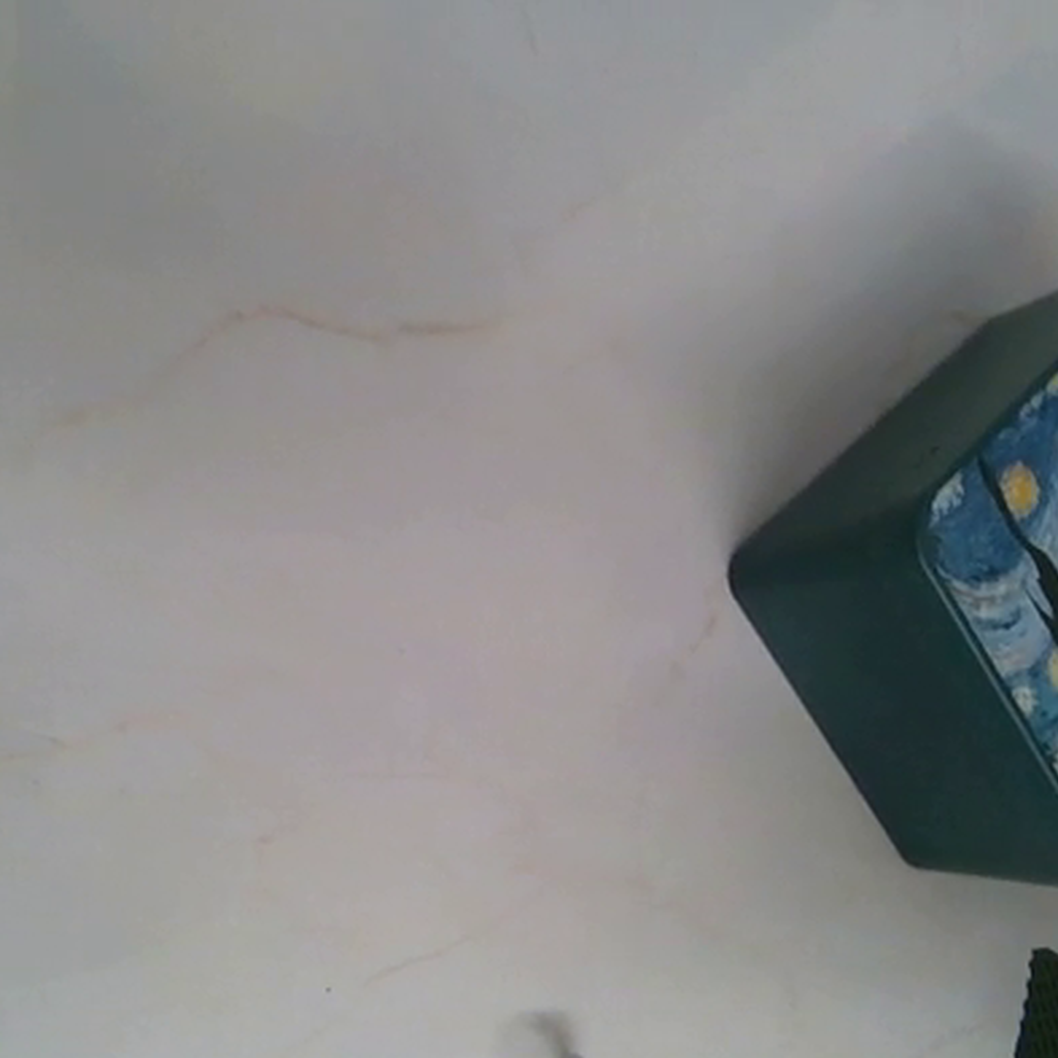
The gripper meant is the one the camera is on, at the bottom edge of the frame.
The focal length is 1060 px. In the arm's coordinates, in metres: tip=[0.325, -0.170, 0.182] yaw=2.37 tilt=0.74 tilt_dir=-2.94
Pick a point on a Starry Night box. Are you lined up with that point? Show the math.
Starry Night box: at (1043, 607)
Spot straight below the gripper: (164, 870)
Error right in the picture ≈ 0.199 m
Error up in the picture ≈ 0.059 m
Picture right, in the arm's axes = (cos(yaw), sin(yaw)) = (cos(2.37), sin(2.37)) = (-0.717, 0.697)
Picture up, in the arm's axes = (-sin(yaw), cos(yaw)) = (-0.697, -0.717)
Move = error right * picture right + error up * picture up = 0.199 * (-0.717, 0.697) + 0.059 * (-0.697, -0.717) = (-0.184, 0.096) m
Goal = tip + move = (0.325, -0.170) + (-0.184, 0.096) = (0.141, -0.074) m
Distance to move = sqrt((-0.184)^2 + 0.096^2) = 0.208 m
Lined up (within 0.02 m)? 0.208 >= 0.02, so no
